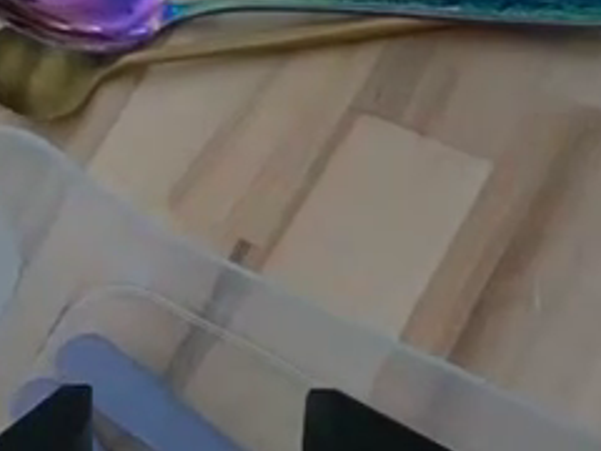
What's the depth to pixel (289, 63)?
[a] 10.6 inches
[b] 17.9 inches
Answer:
a
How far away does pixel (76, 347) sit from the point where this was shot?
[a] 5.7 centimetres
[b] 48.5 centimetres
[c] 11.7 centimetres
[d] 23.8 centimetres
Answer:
d
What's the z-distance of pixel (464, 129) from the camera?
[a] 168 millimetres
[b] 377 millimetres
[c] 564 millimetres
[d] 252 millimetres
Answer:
d
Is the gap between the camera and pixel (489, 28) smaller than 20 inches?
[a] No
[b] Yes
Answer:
b
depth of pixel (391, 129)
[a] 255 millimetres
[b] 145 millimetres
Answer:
a
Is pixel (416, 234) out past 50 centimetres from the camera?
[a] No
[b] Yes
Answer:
a
